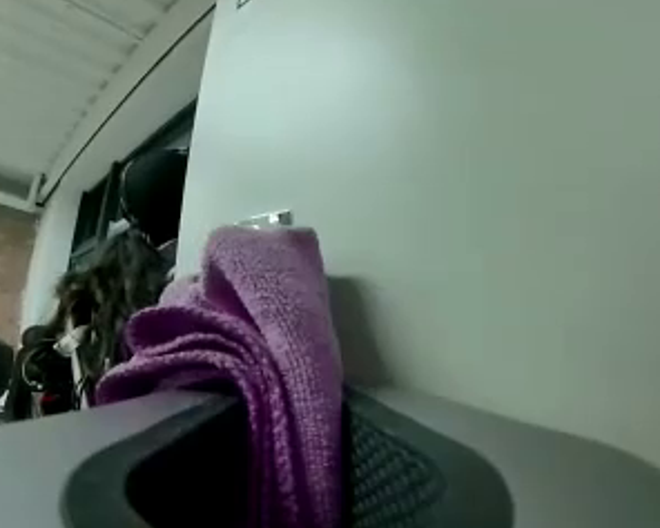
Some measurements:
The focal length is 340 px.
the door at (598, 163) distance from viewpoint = 7.8 centimeters
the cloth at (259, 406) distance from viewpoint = 8.5 centimeters
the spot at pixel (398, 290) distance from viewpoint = 10.8 centimeters
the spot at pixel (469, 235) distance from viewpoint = 9.7 centimeters
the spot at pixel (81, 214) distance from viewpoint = 313.7 centimeters
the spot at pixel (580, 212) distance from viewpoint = 8.0 centimeters
